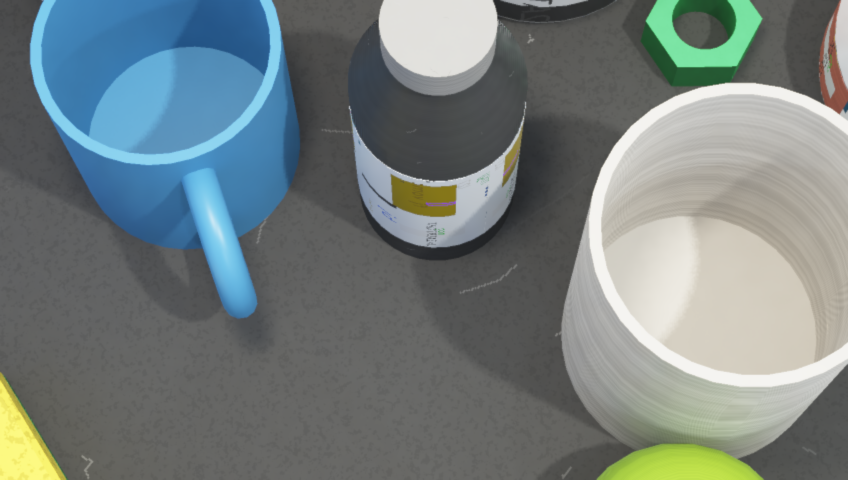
Checking: how far is the nut at (696, 61) from my camera right now (centimeters)?
60.4
From where this photo was taken, how far away is the bottle at (437, 124) (centimeters)?
50.4
Along the viewing direction, how far away is the surface at (501, 175) (centimeters)?
54.9
What's the depth to the surface at (61, 336) (centimeters)?
59.7
Find the depth of the mug at (171, 105). In centimeters, please.
61.5
delta depth the surface at (525, 145) vs the surface at (628, 338) (centimeters)?
12.5
